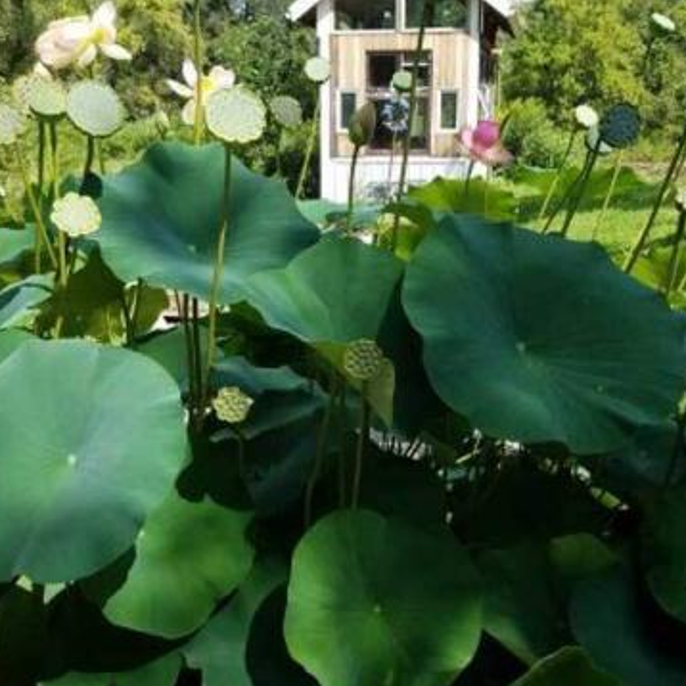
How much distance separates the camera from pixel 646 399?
1.19 meters

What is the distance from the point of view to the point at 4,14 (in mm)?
14604

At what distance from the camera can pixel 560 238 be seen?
4.50ft

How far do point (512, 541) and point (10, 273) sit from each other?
0.95 m

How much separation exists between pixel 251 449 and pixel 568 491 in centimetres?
40

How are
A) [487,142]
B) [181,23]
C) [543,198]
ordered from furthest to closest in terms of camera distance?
[181,23], [543,198], [487,142]

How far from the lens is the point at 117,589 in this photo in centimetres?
118

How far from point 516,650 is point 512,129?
12.7 metres

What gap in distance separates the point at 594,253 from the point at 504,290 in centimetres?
13

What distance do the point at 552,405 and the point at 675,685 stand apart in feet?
1.13

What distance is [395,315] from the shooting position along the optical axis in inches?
50.8

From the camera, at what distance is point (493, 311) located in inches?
50.1

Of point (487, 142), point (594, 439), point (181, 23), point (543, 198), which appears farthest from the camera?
point (181, 23)

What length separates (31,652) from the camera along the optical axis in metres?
1.26

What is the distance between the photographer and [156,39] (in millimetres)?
19242

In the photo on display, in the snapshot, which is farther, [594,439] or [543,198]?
[543,198]

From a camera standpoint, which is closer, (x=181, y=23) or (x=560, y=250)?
(x=560, y=250)

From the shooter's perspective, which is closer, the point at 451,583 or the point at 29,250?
the point at 451,583

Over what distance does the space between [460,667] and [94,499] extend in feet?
1.35

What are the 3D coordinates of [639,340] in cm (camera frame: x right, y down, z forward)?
(34, 0, 125)

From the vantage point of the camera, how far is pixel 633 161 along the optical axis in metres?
13.3

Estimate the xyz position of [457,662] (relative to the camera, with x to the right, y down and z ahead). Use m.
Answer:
(0.12, 0.33, 1.14)

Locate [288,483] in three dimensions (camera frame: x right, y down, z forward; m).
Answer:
(-0.07, 0.17, 1.35)
